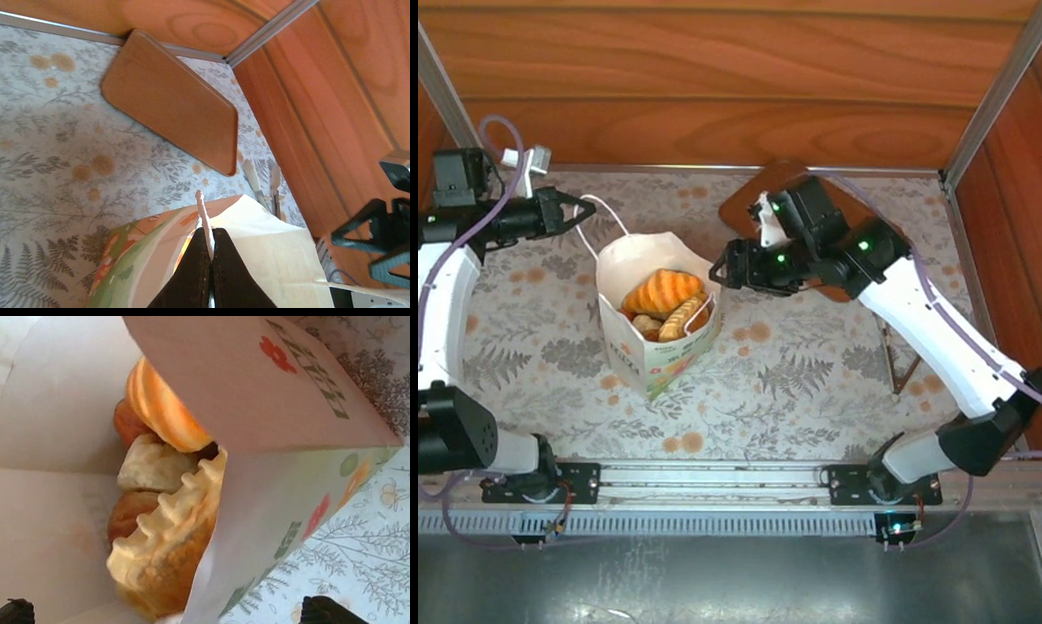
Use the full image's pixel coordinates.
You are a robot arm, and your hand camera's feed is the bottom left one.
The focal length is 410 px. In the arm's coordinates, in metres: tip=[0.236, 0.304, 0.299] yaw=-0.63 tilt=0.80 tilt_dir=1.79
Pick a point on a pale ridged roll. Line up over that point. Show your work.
Pale ridged roll: at (163, 542)
Going straight down, the gripper lands at: (392, 525)
Gap right in the image ~ -0.076 m
Gap up in the image ~ 0.004 m
Image right, in the arm's axes = (cos(yaw), sin(yaw)) = (cos(-0.63), sin(-0.63)) = (0.808, -0.589)
Image up, in the arm's axes = (-sin(yaw), cos(yaw)) = (0.589, 0.808)
Move = gap right * image right + gap up * image up = -0.076 * (0.808, -0.589) + 0.004 * (0.589, 0.808) = (-0.059, 0.048) m
Goal = tip + move = (0.236, 0.304) + (-0.059, 0.048) = (0.177, 0.352) m
Length of the move = sqrt((-0.059)**2 + 0.048**2) = 0.076 m
Lined up before moving (within 0.02 m)? 0.076 >= 0.02, so no
